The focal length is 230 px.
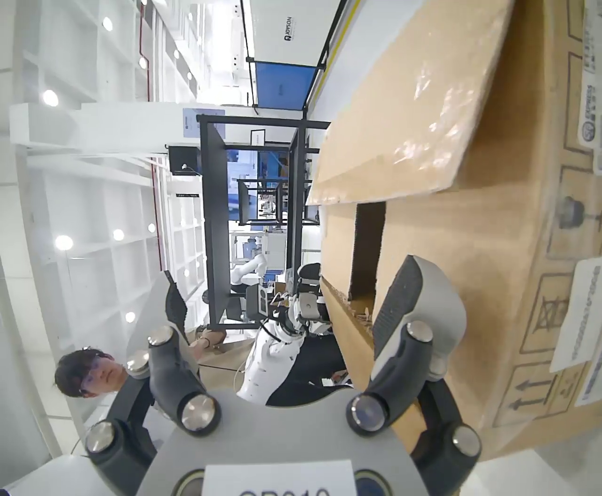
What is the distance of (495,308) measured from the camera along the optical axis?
9.0 cm

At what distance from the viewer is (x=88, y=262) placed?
12.618 ft

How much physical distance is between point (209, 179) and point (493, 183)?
0.81m

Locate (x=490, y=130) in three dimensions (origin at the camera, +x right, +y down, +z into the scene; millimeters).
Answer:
(85, -50, 91)

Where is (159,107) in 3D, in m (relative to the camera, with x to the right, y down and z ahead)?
(-2.051, -2.116, 3.360)

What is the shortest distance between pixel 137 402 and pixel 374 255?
257 mm

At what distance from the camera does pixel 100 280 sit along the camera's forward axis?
4065 mm

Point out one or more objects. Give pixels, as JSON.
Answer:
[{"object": "white sticker", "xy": [581, 319]}]

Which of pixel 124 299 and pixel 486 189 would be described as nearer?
pixel 486 189

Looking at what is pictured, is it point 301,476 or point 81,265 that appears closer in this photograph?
point 301,476

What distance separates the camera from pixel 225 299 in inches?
37.73

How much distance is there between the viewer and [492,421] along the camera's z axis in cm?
9.4

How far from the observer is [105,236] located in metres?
4.24

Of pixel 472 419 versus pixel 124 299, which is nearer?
pixel 472 419

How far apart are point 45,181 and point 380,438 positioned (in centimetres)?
478.1

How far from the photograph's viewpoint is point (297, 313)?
435mm

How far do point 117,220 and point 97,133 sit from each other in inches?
69.89

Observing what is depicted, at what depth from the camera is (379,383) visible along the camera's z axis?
64 millimetres
